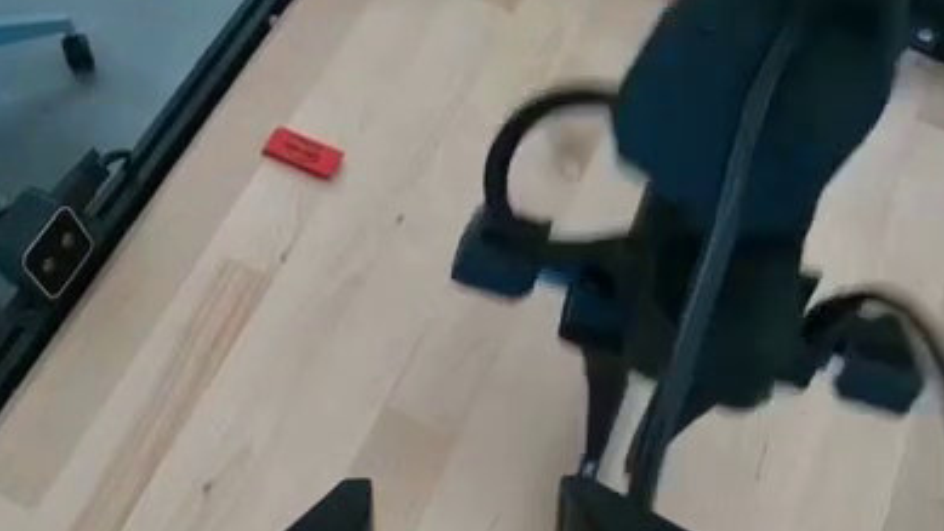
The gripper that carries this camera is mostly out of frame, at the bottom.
**What's the left-right separation from the fingertips to the small red eraser at (294, 151) (centimeters)?**
8.2 centimeters to the left, roughly.

**Distance the end effector must still advance to draw level with the small red eraser at (294, 151) (centimeters)?**
The small red eraser at (294, 151): 42.7 centimeters.

**up/down in my cam frame to face the small red eraser at (294, 151)**
Move the hand up.

